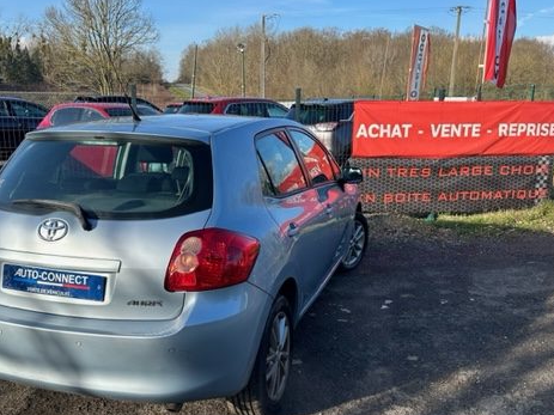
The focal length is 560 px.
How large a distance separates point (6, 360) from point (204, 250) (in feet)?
3.66

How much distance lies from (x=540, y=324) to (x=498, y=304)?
1.62 feet

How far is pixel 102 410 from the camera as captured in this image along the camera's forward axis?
317cm

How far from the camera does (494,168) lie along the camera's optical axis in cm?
845

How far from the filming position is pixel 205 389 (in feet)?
8.56

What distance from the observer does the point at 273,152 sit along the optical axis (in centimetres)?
365

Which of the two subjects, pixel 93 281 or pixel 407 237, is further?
pixel 407 237

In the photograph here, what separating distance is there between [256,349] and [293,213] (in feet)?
3.27

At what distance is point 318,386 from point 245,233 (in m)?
1.28

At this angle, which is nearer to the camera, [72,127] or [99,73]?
[72,127]

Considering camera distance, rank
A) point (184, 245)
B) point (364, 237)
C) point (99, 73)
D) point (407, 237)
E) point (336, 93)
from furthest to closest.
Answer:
point (336, 93) → point (99, 73) → point (407, 237) → point (364, 237) → point (184, 245)

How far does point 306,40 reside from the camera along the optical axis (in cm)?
6909

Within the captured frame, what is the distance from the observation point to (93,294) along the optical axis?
8.52 ft

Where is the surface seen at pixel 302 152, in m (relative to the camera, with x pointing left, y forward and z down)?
(-0.19, 4.30, -0.42)

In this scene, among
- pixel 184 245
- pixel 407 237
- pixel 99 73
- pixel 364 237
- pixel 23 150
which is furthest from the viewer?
pixel 99 73

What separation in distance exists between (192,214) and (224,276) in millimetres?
336

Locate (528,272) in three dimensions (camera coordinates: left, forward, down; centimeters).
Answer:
(-264, 599, 68)

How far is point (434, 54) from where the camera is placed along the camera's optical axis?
58668mm

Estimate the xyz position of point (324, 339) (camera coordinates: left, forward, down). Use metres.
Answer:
(-0.36, 4.19, 0.98)

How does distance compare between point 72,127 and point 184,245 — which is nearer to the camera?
point 184,245

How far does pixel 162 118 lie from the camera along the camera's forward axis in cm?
342

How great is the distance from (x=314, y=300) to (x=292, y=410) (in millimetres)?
1012

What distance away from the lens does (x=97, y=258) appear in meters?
2.58
